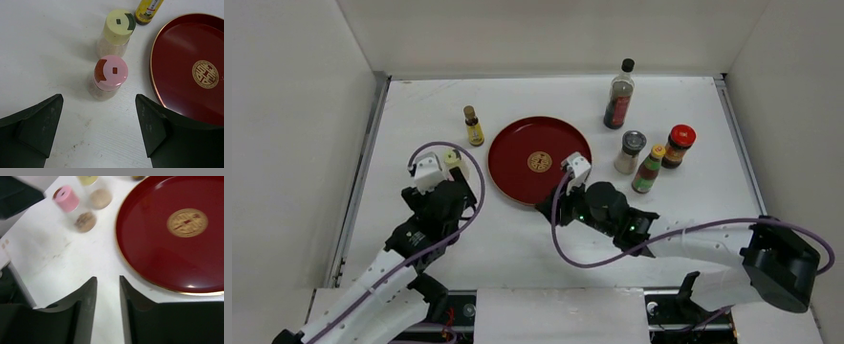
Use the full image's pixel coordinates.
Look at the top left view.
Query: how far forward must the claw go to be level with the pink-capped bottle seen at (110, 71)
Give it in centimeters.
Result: 5
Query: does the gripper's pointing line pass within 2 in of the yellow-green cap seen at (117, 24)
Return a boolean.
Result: true
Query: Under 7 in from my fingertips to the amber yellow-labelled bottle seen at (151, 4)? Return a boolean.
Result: false
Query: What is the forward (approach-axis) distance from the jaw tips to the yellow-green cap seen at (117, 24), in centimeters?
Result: 12
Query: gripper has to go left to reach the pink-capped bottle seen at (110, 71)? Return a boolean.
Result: false
